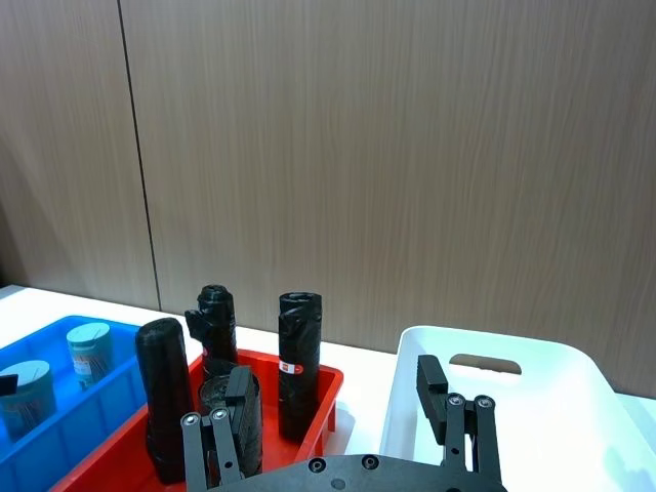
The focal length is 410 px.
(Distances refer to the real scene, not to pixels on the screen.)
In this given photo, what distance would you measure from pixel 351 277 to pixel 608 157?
14.04 inches

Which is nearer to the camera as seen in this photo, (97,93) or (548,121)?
(548,121)

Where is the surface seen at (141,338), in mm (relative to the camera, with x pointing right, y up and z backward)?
(-161, -81, -351)

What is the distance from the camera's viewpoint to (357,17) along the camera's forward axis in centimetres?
49.9

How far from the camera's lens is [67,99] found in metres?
0.661

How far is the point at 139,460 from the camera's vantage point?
38.4cm

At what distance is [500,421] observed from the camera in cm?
46.4

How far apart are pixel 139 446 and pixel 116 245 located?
0.446 metres

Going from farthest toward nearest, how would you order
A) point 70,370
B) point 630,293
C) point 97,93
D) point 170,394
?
point 97,93
point 70,370
point 630,293
point 170,394

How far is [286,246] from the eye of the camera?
62.6cm

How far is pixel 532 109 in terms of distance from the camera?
47.0 cm

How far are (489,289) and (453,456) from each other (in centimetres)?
47.0

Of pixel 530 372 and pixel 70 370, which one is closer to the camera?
pixel 530 372

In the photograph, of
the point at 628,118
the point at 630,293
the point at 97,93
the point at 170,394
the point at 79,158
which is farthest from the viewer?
the point at 79,158

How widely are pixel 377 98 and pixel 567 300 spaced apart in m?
0.361

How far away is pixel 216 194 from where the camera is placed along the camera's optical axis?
2.087 feet

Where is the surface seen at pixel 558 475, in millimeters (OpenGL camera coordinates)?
(234, -231, -403)

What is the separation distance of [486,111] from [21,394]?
23.69 inches

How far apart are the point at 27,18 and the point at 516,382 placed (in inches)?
34.57

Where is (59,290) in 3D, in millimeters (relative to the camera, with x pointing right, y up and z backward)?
(-538, -89, -809)

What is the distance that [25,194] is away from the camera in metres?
0.753

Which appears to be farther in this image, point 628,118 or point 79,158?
point 79,158

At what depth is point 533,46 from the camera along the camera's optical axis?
0.451 m
